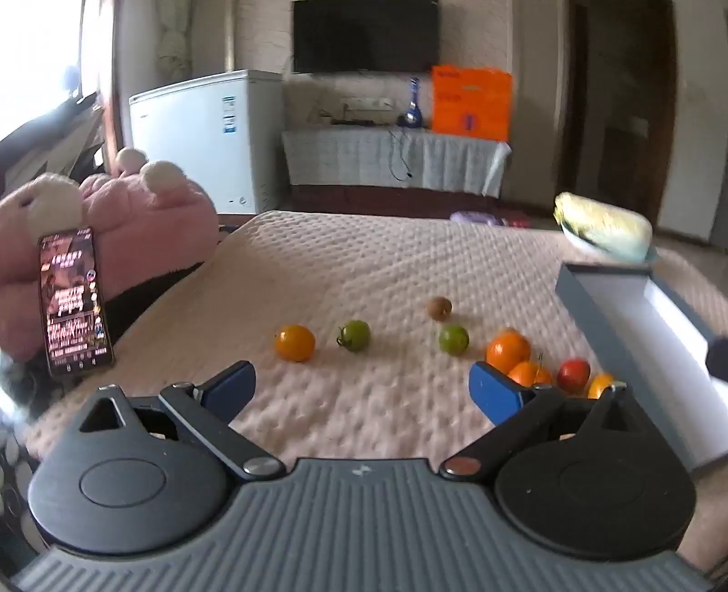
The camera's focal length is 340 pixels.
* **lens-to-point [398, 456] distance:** 0.211 m
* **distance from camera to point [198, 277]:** 0.399 m
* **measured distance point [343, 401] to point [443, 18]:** 2.225 m
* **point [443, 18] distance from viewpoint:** 1.516 m
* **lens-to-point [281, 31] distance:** 1.680 m
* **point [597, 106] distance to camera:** 2.407 m
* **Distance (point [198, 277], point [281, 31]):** 2.156 m
